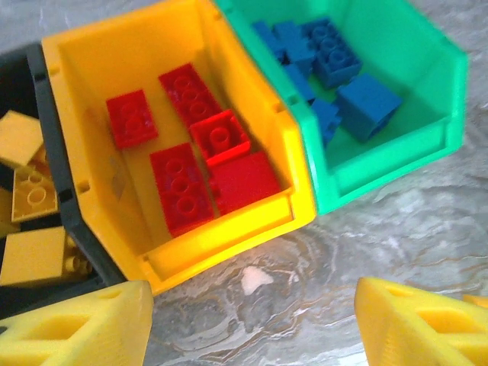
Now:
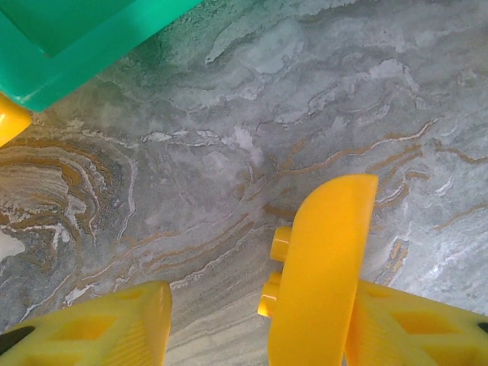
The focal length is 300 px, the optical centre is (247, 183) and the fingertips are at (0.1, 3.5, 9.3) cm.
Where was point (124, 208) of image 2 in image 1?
[329, 268]
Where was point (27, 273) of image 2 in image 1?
[273, 295]
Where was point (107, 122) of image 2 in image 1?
[322, 222]
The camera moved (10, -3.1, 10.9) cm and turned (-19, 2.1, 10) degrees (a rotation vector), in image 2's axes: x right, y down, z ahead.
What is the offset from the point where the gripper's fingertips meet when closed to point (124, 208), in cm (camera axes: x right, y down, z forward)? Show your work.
Match in image 1: (329, 268)
Lens distortion: small
With the camera's turn undone = (329, 268) rotated by (19, -2.1, -10) degrees = (319, 153)
Shift in x = 319 − 124 = 195 px
Pixels from centre = 319 − 247 = 72 px
Depth = (focal length × move right − pixels from centre × move ahead) / shift = (300 × 10 − 72 × 10.9) / 195 = (3000 − 784.8) / 195 = 2215.2 / 195 = 11.4 cm
Right of the camera = (x − centre x) × depth / focal length = (124 − 247) × 11.4 / 300 = -4.7 cm
Down from the camera = (y − centre y) × depth / focal length = (208 − 183) × 11.4 / 300 = 0.9 cm
Offset = (right, down, depth) − fingertips = (-4.7, 0.9, 11.4) − (0.1, 3.5, 9.3) = (-4.8, -2.6, 2.1) cm
Would closing now pinch that exact spot? no
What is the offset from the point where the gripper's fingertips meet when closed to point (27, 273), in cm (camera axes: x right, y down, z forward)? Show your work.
Match in image 1: (273, 295)
Lens distortion: small
With the camera's turn undone = (273, 295) rotated by (19, -2.1, -10) degrees = (270, 186)
Shift in x = 270 − 27 = 243 px
Pixels from centre = 270 − 247 = 23 px
Depth = (focal length × move right − pixels from centre × move ahead) / shift = (300 × 10 − 23 × 10.9) / 243 = (3000 − 250.7) / 243 = 2749.3 / 243 = 11.3 cm
Right of the camera = (x − centre x) × depth / focal length = (27 − 247) × 11.3 / 300 = -8.3 cm
Down from the camera = (y − centre y) × depth / focal length = (273 − 183) × 11.3 / 300 = 3.4 cm
Offset = (right, down, depth) − fingertips = (-8.3, 3.4, 11.3) − (0.1, 3.5, 9.3) = (-8.4, -0.1, 2.0) cm
Would closing now pinch that exact spot? no
